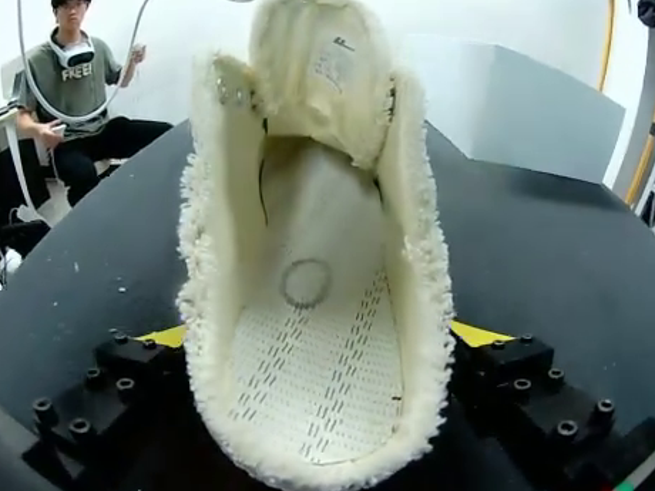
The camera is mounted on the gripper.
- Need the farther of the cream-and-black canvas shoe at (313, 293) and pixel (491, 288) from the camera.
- pixel (491, 288)
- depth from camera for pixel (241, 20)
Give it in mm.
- roughly 1145 millimeters
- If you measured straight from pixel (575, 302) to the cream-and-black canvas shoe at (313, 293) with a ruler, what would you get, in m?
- roughly 0.168 meters
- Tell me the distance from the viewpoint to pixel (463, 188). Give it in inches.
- roughly 9.9 inches
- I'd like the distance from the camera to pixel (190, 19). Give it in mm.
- roughly 1110 millimeters
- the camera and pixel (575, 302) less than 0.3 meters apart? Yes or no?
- yes
